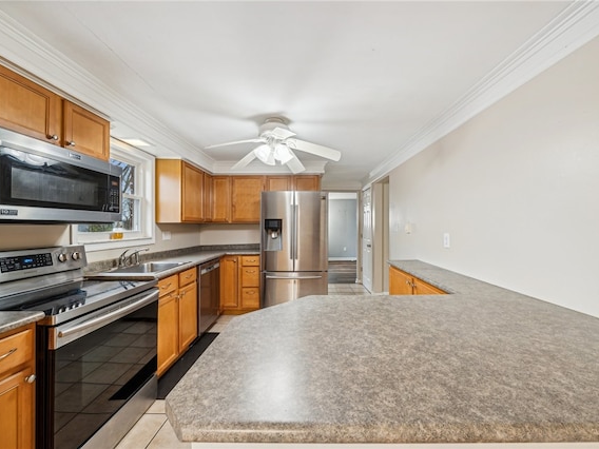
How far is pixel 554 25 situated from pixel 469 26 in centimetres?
39

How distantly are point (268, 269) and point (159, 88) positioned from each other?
2.44 meters

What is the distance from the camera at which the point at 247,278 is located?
389 centimetres

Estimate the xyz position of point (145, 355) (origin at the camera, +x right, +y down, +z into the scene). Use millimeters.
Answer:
(-1069, 916, 1945)

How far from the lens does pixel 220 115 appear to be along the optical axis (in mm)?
2463

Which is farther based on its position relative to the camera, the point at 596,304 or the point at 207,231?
the point at 207,231

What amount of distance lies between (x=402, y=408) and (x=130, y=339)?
1820 millimetres

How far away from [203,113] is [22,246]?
1556 mm

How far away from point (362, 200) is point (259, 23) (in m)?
4.83

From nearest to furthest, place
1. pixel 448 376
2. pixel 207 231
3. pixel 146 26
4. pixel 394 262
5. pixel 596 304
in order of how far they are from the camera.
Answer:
pixel 448 376, pixel 596 304, pixel 146 26, pixel 394 262, pixel 207 231

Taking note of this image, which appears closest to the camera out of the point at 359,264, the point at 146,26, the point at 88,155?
the point at 146,26

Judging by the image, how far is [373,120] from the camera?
250cm

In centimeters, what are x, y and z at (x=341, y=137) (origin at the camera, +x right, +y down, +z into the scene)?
(48, -98, 301)

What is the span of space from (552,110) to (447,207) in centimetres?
107

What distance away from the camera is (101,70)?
5.86 ft

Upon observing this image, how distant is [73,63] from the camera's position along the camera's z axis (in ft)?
5.59

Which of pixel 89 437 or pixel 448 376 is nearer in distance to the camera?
pixel 448 376

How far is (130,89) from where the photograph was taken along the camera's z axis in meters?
2.03

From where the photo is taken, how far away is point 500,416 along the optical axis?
0.51 metres

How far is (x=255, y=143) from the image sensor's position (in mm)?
3358

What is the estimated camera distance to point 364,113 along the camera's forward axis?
7.70 feet

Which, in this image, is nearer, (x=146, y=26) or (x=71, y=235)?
(x=146, y=26)

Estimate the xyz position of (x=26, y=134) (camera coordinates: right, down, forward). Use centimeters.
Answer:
(-141, -47, 149)
